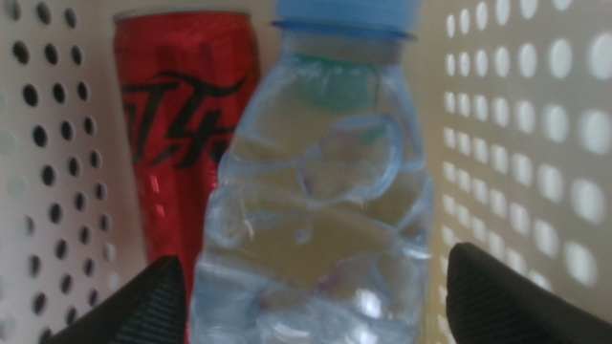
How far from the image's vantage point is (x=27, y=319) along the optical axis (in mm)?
175

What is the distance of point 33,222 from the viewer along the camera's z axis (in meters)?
0.180

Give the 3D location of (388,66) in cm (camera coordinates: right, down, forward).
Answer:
(3.9, -5.4, 21.6)

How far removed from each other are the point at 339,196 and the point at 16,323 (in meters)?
0.142

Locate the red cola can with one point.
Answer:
[182, 134]

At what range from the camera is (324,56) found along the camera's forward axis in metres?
0.218

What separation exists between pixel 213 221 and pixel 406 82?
0.117 m

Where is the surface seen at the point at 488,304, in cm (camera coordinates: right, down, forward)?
(3.9, 2.9, 9.7)

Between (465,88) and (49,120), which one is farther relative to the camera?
(465,88)

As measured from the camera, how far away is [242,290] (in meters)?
0.183

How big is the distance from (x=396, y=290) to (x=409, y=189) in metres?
0.049

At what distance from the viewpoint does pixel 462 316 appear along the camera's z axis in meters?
0.110

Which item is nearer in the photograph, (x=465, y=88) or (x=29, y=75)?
(x=29, y=75)

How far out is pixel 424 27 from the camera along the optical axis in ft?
0.695

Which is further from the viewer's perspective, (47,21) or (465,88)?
(465,88)

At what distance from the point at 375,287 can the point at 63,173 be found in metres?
0.148

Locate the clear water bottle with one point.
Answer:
(316, 191)

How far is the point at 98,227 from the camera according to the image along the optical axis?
0.691 ft

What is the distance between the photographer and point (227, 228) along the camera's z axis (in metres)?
0.195
